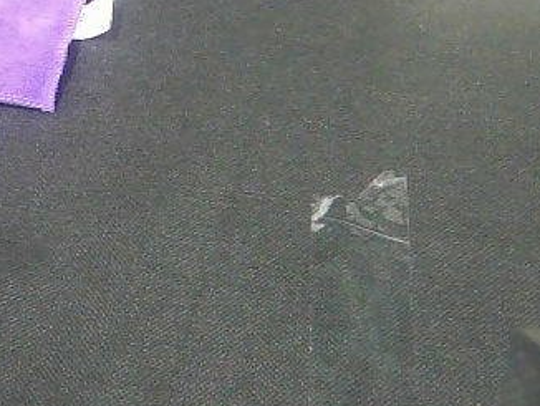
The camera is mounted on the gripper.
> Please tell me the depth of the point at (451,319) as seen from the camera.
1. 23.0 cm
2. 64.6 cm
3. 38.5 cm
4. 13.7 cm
3.
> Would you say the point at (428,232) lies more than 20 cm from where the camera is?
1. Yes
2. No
1.
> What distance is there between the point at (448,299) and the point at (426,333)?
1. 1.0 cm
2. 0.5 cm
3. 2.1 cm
3.
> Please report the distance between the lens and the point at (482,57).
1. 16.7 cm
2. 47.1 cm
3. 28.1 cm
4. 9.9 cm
2.
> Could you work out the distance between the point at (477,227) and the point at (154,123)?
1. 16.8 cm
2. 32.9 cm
1.
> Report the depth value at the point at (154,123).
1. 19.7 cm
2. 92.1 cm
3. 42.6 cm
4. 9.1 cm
3.
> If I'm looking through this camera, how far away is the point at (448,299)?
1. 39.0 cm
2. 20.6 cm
1.
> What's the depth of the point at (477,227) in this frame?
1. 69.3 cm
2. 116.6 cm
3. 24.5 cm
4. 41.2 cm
4.
